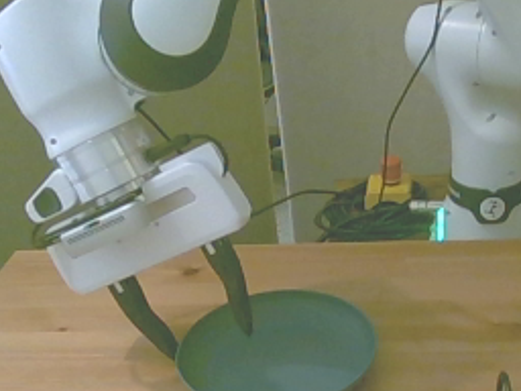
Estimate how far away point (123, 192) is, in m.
0.712
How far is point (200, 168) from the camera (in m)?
0.698
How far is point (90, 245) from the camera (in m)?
0.751
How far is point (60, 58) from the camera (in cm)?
66.5
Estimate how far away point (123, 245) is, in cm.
74.4
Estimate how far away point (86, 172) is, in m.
0.691
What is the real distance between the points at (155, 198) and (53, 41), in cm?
15.2
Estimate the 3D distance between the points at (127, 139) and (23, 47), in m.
0.107
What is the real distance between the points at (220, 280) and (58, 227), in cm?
15.7
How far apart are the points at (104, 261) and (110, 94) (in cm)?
15.6
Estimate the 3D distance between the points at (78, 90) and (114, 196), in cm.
9.4
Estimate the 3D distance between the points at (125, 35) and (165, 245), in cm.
19.6
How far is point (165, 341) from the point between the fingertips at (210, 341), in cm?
4.5
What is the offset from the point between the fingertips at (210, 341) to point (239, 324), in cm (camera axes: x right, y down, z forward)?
3.3, -1.7, -2.7
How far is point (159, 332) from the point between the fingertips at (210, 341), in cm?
5.0
